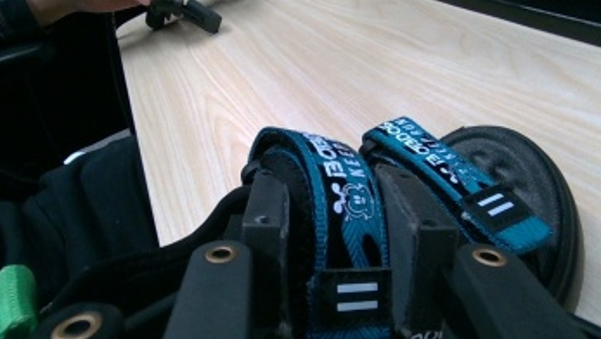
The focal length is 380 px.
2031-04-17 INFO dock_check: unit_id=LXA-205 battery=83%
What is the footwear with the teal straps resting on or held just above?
a light wood-grain table
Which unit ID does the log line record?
LXA-205
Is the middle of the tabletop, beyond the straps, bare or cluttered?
bare
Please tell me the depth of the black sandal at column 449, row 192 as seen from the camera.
0.093 metres.
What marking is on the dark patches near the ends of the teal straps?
two pale parallel bars
